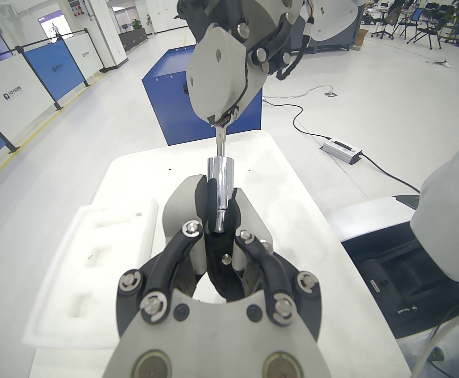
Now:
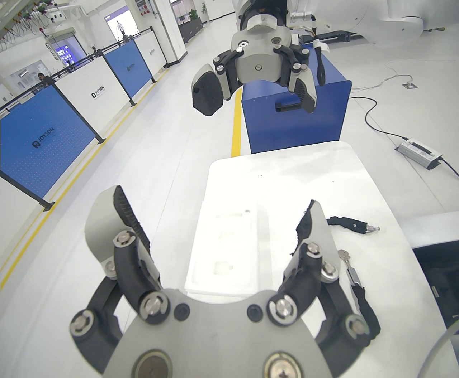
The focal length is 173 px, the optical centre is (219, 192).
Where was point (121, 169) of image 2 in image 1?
[34, 179]
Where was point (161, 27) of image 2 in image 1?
[97, 30]
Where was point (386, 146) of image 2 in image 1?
[311, 146]
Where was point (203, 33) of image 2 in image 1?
[148, 44]
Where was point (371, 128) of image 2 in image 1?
[298, 131]
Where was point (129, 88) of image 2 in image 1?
[54, 91]
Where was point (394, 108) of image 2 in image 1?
[318, 113]
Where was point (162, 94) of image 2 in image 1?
[95, 97]
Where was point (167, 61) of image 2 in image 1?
[104, 66]
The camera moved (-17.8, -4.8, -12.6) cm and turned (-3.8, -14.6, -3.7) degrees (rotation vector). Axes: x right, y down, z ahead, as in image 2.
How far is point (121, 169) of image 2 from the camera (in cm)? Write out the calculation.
In image 1: (34, 179)
Lens distortion: too large to triangulate
Depth ≈ 222.9 cm
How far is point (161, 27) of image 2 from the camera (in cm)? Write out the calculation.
In image 1: (97, 30)
Lens distortion: too large to triangulate
Depth ≈ 451.4 cm
